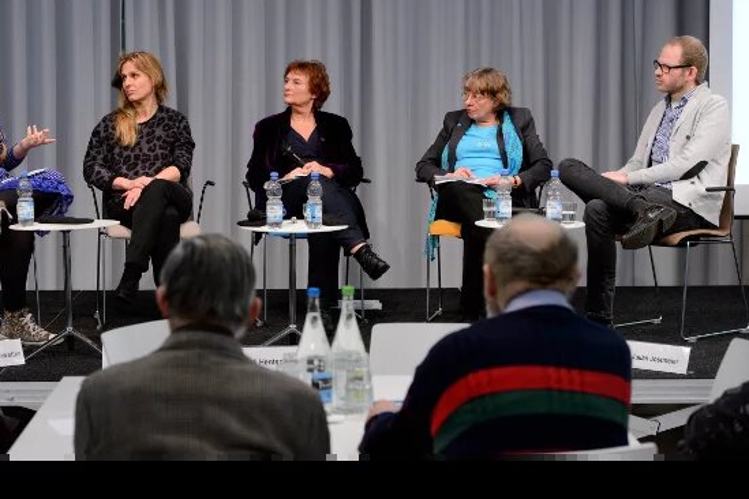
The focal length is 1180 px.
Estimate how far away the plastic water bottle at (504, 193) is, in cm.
550.0
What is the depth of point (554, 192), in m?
5.512
